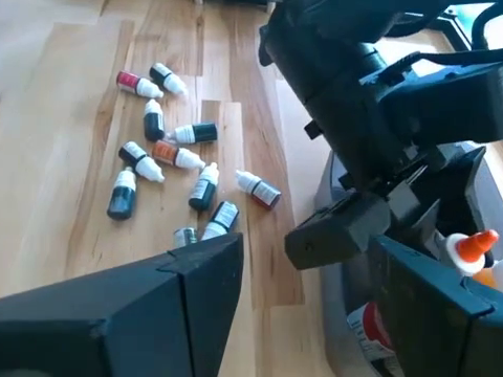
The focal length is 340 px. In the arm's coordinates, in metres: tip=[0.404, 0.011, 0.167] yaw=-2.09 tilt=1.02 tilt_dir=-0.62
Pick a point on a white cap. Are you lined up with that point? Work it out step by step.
White cap: pixel (189, 161)
Spot straight below the gripper: (254, 357)
Offset right in the picture ≈ -0.070 m
Offset up in the picture ≈ 0.158 m
Picture right, in the arm's axes = (cos(yaw), sin(yaw)) = (cos(-2.09), sin(-2.09)) = (-0.496, -0.868)
Picture up, in the arm's axes = (-sin(yaw), cos(yaw)) = (0.868, -0.496)
Move = offset right × picture right + offset up × picture up = -0.070 × (-0.496, -0.868) + 0.158 × (0.868, -0.496) = (0.172, -0.018) m
New position = tip + move = (0.404, 0.011) + (0.172, -0.018) = (0.576, -0.007) m
Distance to move = √(0.172² + (-0.018)²) = 0.173 m
Lined up (within 0.02 m)? 0.173 ≥ 0.02, so no
